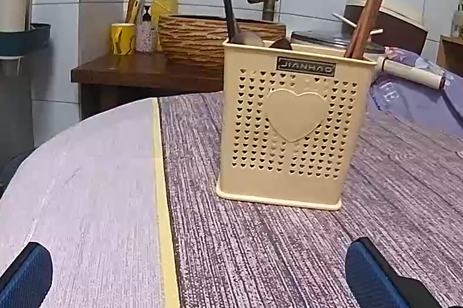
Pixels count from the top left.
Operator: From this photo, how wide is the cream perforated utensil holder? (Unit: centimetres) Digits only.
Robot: 13.1
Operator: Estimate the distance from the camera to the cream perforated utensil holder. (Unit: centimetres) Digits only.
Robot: 32.5
